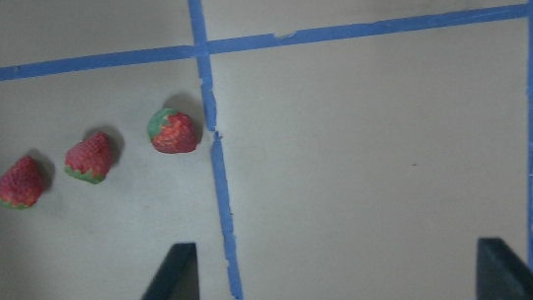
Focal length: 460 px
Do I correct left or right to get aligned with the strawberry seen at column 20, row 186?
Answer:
I'd say left.
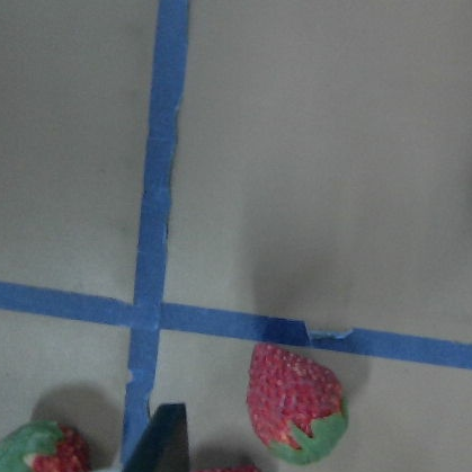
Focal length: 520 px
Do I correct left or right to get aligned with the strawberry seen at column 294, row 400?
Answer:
I'd say left.
